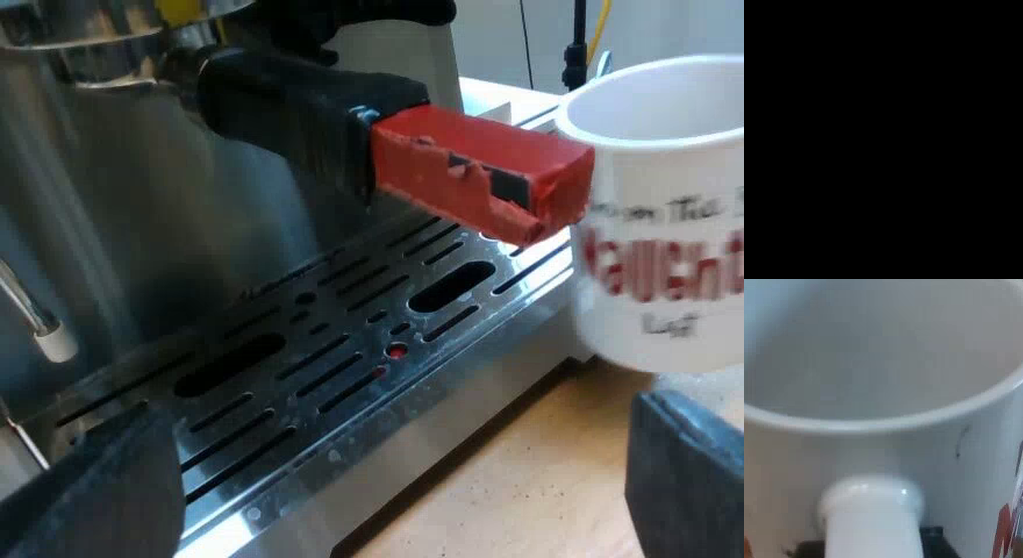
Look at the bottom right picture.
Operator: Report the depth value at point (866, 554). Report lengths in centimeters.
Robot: Around 9.8 centimeters.
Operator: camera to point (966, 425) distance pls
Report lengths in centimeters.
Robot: Around 11.9 centimeters.
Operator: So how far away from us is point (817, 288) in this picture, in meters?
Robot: Around 0.174 meters.
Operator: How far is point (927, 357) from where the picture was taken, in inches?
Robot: Around 7.2 inches.
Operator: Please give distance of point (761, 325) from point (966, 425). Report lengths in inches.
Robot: Around 3.0 inches.
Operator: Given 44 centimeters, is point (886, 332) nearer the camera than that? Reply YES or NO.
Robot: YES.
